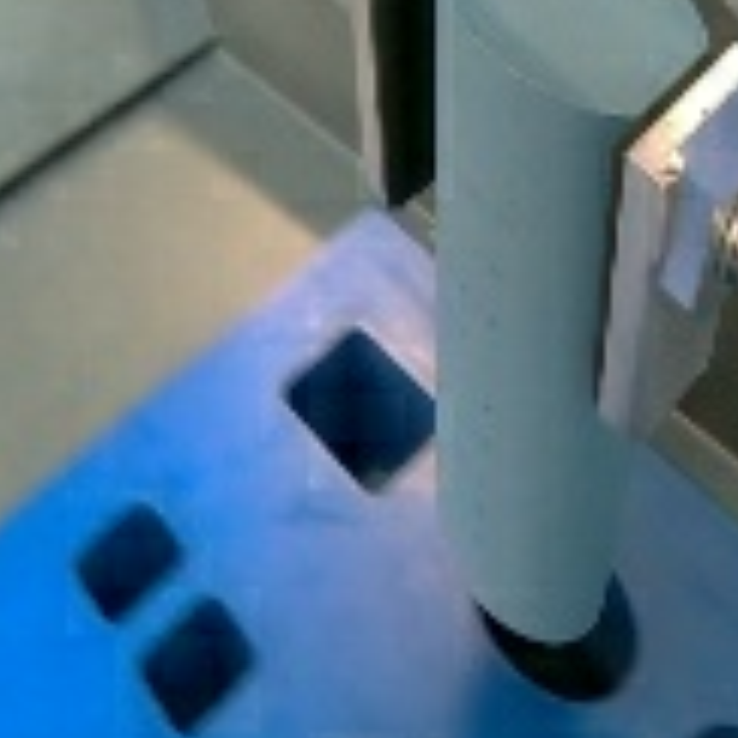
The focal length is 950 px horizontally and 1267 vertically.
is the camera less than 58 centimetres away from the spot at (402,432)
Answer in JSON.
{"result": true}
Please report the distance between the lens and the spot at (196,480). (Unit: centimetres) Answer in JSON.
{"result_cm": 25.8}
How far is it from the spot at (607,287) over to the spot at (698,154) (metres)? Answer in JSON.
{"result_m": 0.027}
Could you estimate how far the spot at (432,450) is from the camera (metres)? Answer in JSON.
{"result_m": 0.253}
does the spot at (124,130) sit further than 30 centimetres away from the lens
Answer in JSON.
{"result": true}
